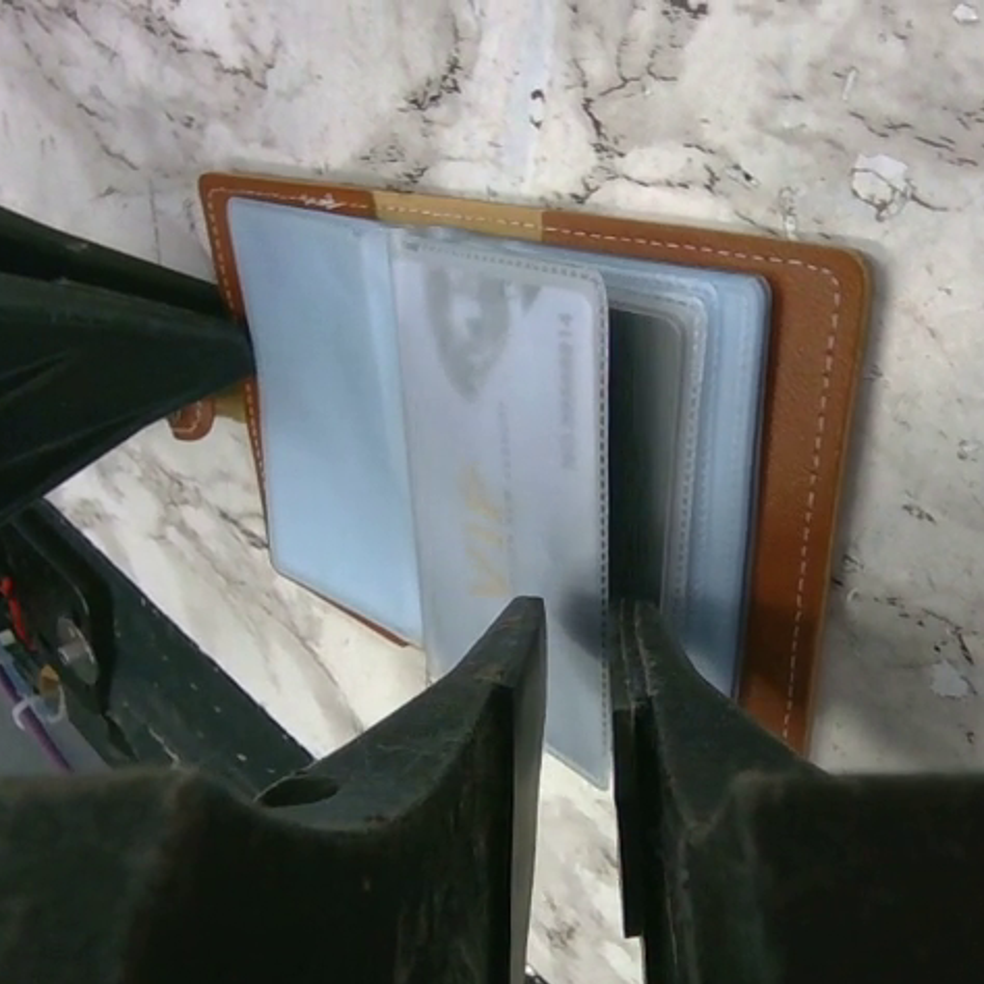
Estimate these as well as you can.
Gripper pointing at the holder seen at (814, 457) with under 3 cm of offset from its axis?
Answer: no
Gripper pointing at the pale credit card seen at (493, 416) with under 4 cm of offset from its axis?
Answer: yes
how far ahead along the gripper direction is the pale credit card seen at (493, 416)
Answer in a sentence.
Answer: For the fingertips to be even with the pale credit card seen at (493, 416), the arm must advance 1.4 in.
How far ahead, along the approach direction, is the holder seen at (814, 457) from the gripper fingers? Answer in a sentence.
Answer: The fingertips would draw level with the holder seen at (814, 457) after a forward move of 0.3 in.
